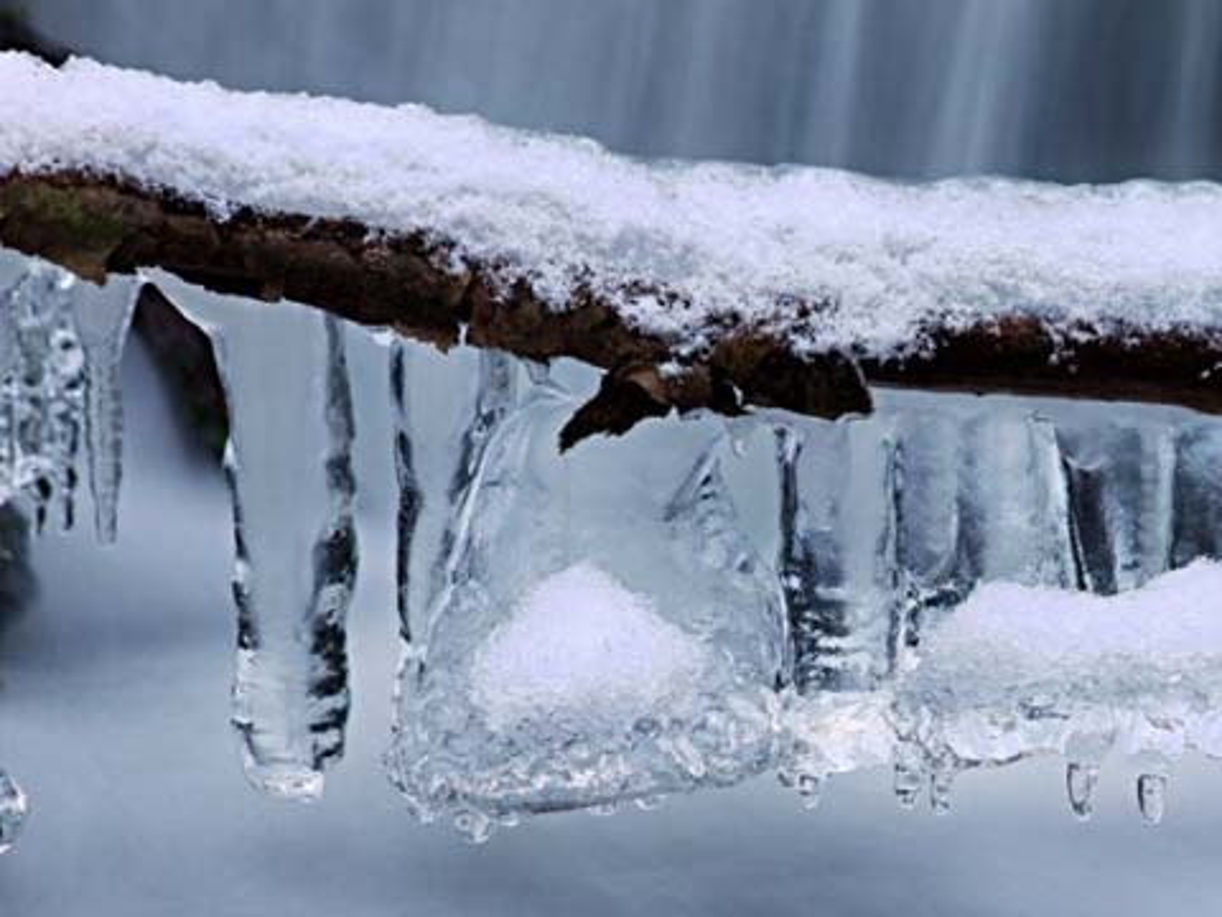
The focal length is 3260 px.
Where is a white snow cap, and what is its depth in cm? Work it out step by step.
Pixel: (584, 650)
Opposite edges: (474, 661), (698, 643)
Apparent size = sqrt((698 - 474)**2 + (661 - 643)**2) = 225 px
Physical size ~ 8.9 cm
Depth = focal length * physical size / apparent size = 3260 * 8.9 / 225 = 129.0 cm
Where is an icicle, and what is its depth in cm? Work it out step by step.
Pixel: (286, 533)
Opposite edges: (271, 304), (301, 798)
Apparent size = sqrt((301 - 271)**2 + (798 - 304)**2) = 495 px
Physical size ~ 20.4 cm
Depth = focal length * physical size / apparent size = 3260 * 20.4 / 495 = 134.4 cm
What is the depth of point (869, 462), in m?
1.319
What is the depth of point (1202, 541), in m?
1.345
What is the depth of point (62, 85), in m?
1.146
